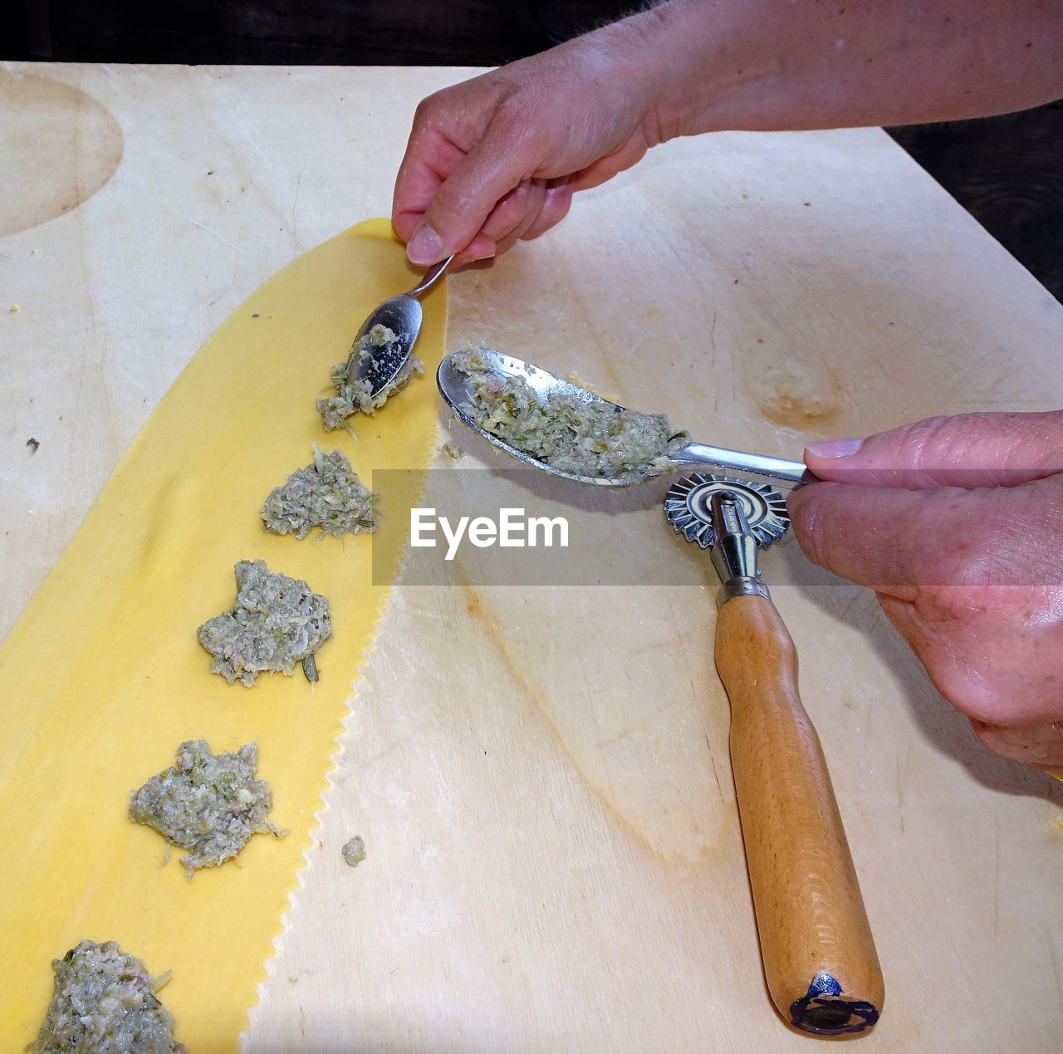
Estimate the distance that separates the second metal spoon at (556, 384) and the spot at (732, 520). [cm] 6.8 cm
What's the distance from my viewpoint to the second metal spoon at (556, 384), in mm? 393 mm
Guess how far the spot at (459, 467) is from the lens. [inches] 15.5 in
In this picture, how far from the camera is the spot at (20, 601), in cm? 35.1 cm
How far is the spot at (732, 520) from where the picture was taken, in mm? 372 mm
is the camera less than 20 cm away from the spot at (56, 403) no
